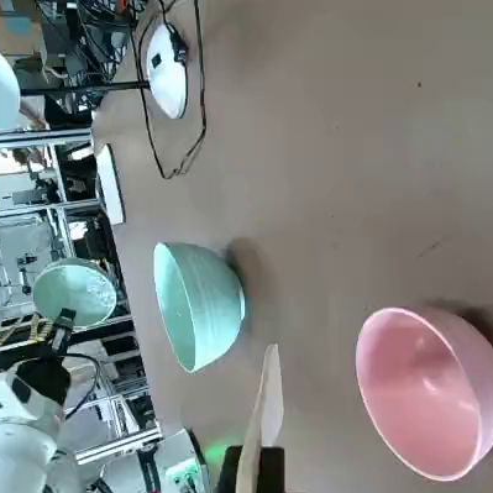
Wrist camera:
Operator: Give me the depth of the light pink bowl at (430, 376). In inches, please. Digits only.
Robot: 14.3
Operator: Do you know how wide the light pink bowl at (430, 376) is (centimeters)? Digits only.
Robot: 11.5
